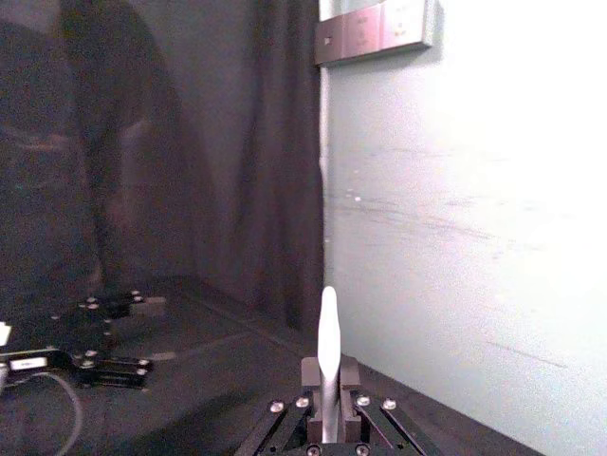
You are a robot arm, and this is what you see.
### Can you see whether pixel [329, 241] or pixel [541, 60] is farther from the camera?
pixel [329, 241]

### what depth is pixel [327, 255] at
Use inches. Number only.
37.1

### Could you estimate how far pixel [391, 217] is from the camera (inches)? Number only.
31.3

